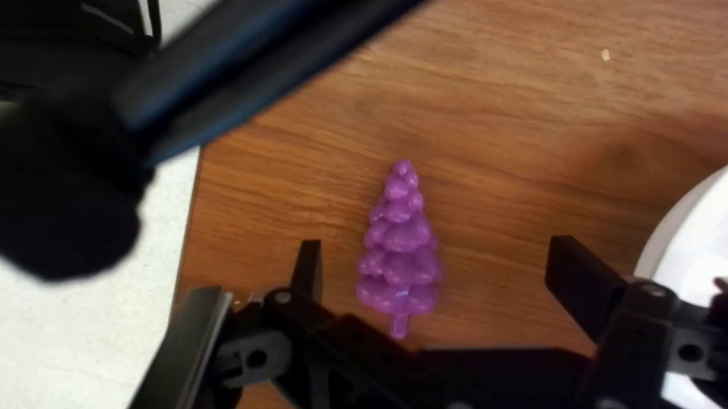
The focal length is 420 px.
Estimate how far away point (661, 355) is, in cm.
8.4
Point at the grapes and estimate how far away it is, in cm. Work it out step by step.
Location: (400, 245)
Edges: (364, 244), (437, 254)
Apparent size = sqrt((437 - 364)^2 + (254 - 244)^2) = 74 px
True size: about 3.3 cm
Distance from the camera = focal length * true size / apparent size = 420 * 3.3 / 74 = 18.7 cm
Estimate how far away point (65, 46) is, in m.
0.765
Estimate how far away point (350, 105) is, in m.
0.210
